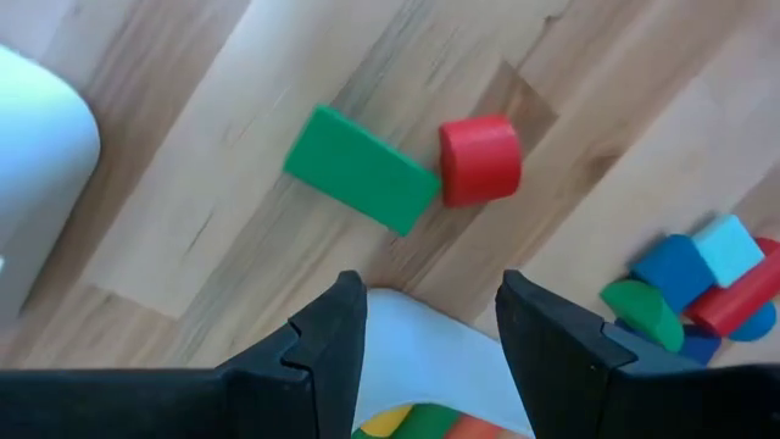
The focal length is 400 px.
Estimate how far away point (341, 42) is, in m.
0.150
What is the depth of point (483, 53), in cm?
16.3
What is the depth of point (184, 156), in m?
0.154
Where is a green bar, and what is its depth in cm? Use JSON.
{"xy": [362, 168], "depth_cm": 15.8}
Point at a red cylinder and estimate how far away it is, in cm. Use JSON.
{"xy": [479, 159], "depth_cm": 16.1}
